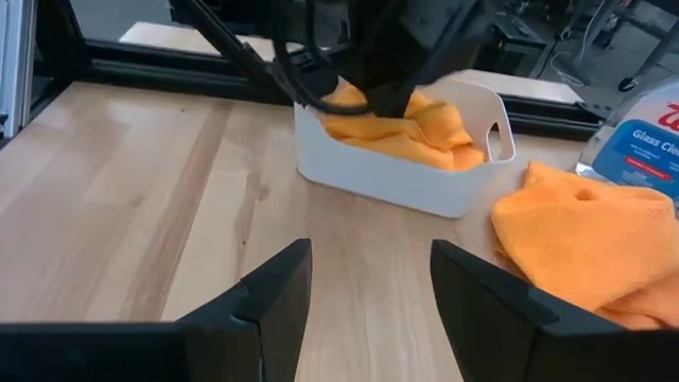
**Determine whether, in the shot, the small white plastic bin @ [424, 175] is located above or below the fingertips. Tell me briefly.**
In the shot, the small white plastic bin @ [424, 175] is above the fingertips.

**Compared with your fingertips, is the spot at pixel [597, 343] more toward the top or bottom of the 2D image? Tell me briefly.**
The spot at pixel [597, 343] is nearer the bottom of the 2D image than the fingertips.

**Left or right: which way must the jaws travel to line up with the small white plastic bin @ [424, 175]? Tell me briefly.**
Right, as far as I can tell.

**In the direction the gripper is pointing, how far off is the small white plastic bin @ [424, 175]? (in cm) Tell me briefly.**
18.8 cm forward.

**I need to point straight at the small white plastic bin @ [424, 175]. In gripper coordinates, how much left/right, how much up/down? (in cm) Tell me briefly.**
Go 6.1 cm right and 3.5 cm down.

